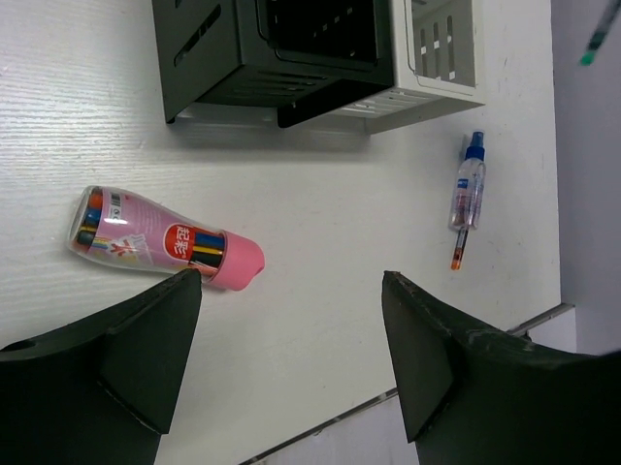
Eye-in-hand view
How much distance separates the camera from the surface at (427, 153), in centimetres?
46.1
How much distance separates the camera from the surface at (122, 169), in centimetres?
26.7
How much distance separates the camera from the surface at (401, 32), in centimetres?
23.9
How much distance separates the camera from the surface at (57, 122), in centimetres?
24.4
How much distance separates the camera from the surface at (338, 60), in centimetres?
20.9
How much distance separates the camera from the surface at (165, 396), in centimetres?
11.3
